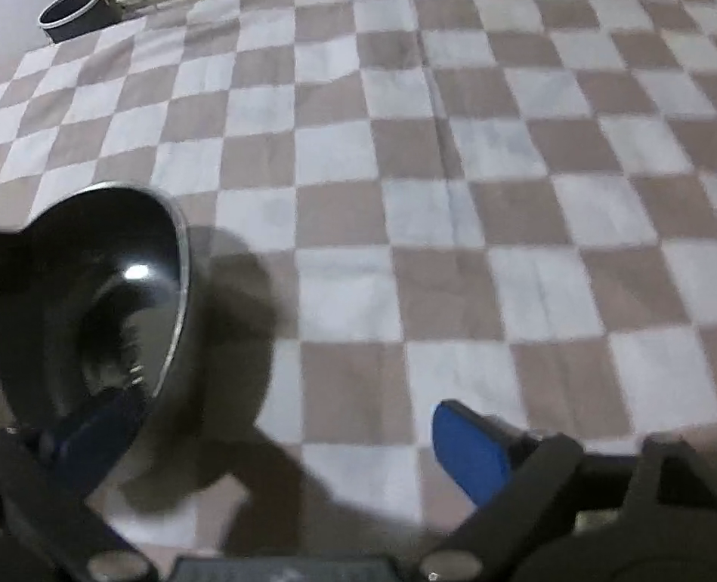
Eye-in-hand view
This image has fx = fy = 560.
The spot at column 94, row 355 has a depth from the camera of 198 mm.
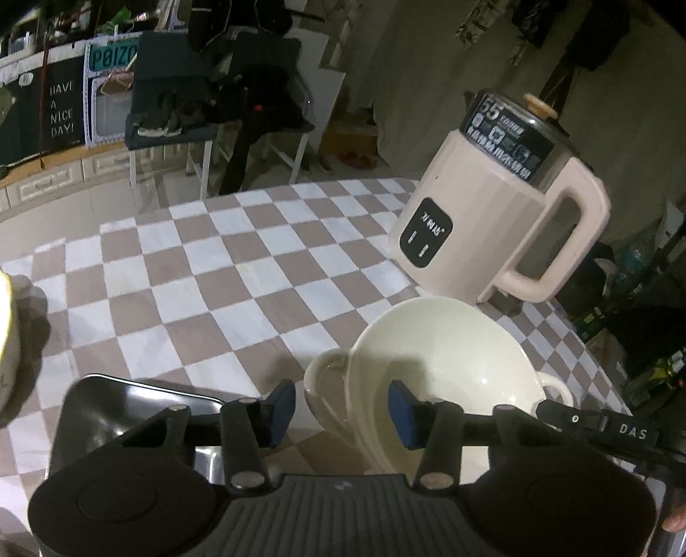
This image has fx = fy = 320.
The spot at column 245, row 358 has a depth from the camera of 222 mm.
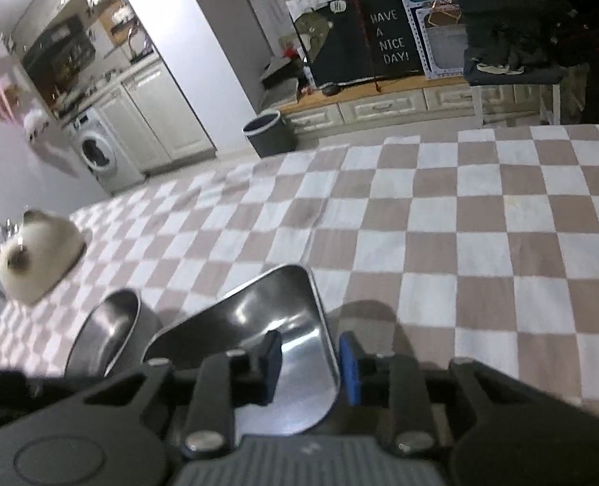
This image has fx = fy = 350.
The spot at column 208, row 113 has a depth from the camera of 2100 mm.
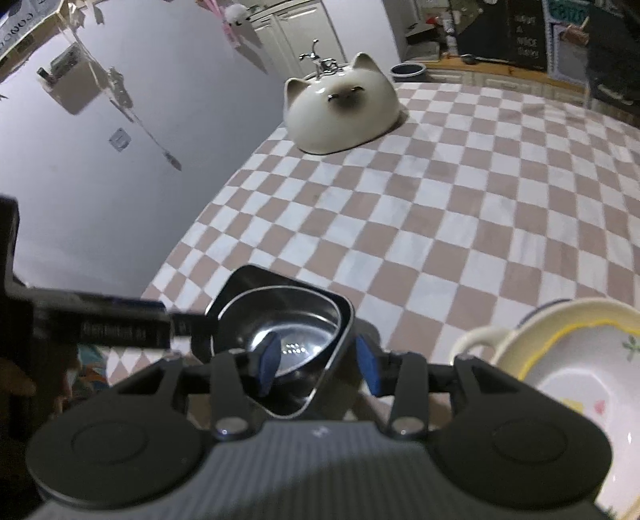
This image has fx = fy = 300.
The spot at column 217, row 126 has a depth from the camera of 956 mm.
